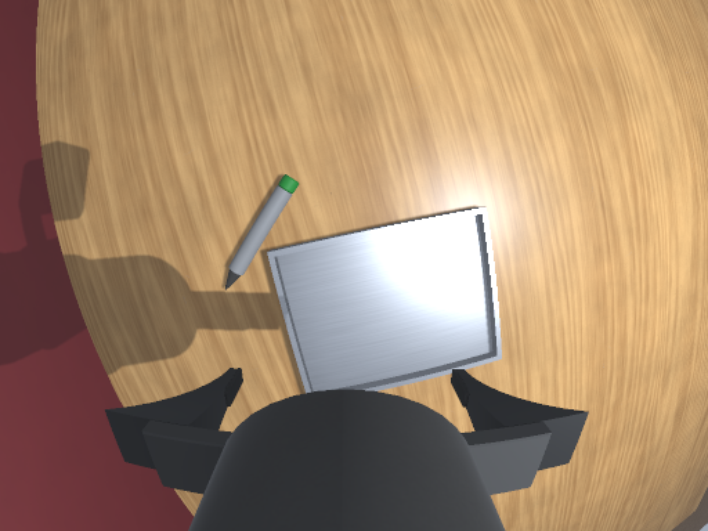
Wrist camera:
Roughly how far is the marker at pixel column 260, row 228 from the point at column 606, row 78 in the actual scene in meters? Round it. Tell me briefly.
Roughly 0.33 m.

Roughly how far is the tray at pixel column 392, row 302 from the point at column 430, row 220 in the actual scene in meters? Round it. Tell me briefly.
Roughly 0.07 m.

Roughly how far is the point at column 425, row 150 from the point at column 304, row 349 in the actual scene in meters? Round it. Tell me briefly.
Roughly 0.17 m.

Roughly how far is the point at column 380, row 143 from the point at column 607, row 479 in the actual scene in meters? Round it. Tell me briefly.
Roughly 0.49 m.

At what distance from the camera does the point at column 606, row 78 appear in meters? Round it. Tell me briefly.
Close to 0.23 m.

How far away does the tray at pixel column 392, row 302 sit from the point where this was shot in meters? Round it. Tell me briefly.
Looks like 0.25 m.

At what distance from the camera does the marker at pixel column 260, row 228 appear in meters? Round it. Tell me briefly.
0.23 m.

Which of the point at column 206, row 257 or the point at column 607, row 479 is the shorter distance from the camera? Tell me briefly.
Should be the point at column 206, row 257.

